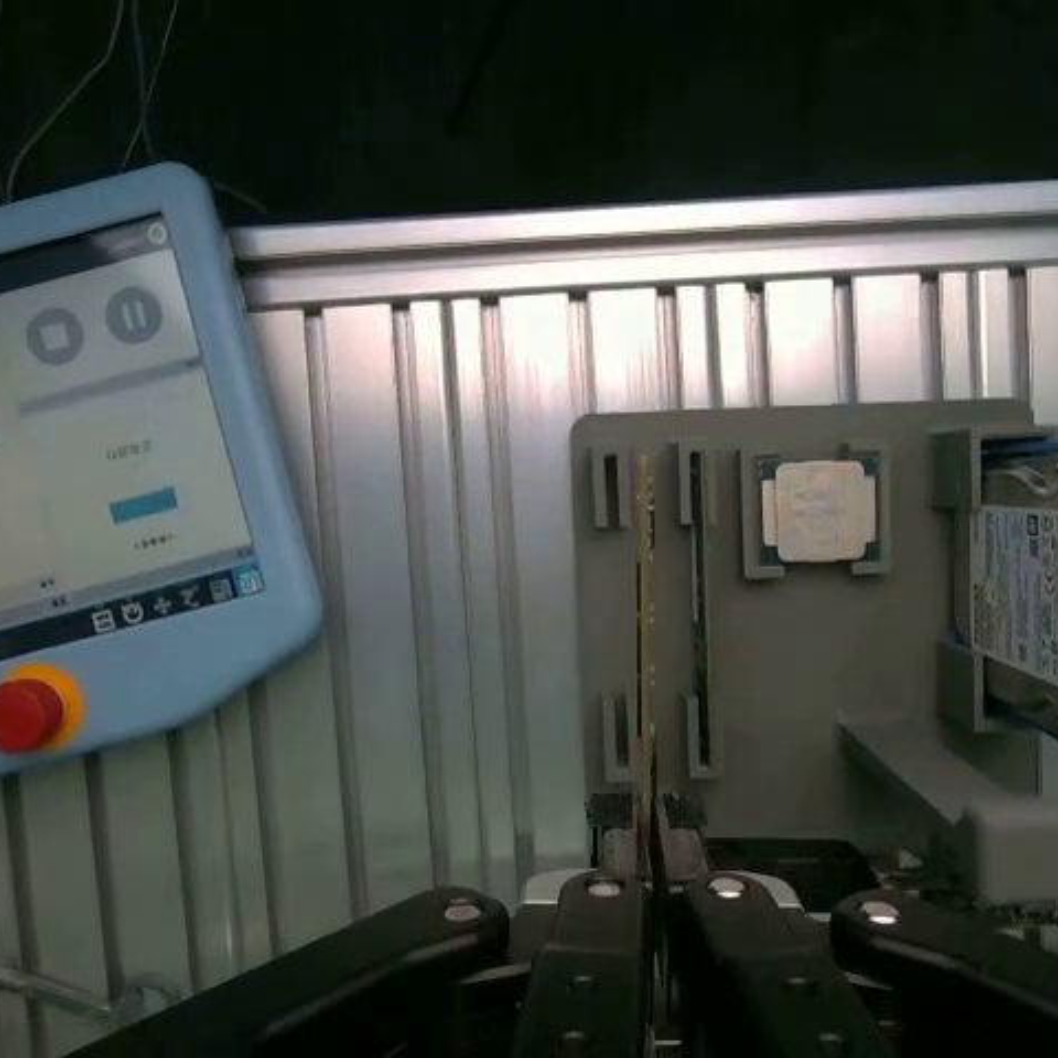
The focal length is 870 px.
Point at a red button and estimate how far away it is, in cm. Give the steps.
Location: (23, 710)
Opposite edges: (19, 679), (19, 752)
Apparent span = 752 - 679 = 73 px
True span ~ 2.9 cm
Depth = focal length * true span / apparent span = 870 * 2.9 / 73 = 34.6 cm
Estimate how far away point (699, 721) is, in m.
0.385
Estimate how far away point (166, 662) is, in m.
0.359
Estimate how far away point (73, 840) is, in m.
0.402
